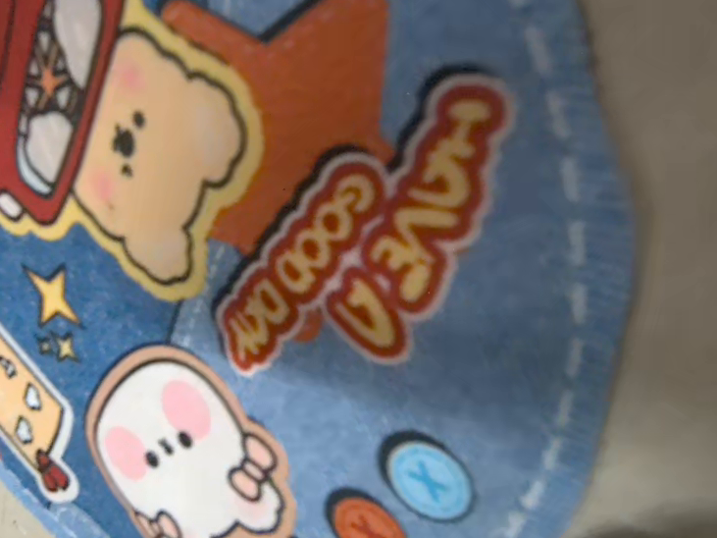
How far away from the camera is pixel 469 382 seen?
97 mm

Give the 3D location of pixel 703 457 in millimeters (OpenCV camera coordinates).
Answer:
(40, 20, 88)

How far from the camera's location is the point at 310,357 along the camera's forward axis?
0.108m

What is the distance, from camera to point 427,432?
104mm

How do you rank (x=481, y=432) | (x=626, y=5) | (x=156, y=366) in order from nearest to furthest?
(x=626, y=5), (x=481, y=432), (x=156, y=366)

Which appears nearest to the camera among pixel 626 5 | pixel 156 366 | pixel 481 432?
pixel 626 5

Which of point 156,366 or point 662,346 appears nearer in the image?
point 662,346

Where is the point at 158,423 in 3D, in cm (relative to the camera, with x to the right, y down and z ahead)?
(-4.2, 3.0, 13.3)

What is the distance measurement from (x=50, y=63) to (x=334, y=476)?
3.28 inches

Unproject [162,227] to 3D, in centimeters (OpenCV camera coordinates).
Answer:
(-3.5, -0.7, 11.1)

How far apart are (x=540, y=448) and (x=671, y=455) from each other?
0.59 inches

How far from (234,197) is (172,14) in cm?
2.7

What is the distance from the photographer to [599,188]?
0.261 feet

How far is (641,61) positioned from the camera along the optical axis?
0.073 m

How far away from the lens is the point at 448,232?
8.9 cm

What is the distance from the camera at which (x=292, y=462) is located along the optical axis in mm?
120

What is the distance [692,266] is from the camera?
7.9cm

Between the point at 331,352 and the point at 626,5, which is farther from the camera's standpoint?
the point at 331,352

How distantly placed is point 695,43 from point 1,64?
10.9 cm

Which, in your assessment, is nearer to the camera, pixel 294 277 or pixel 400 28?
pixel 400 28

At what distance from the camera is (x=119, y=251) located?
0.389 ft

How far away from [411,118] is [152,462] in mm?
93
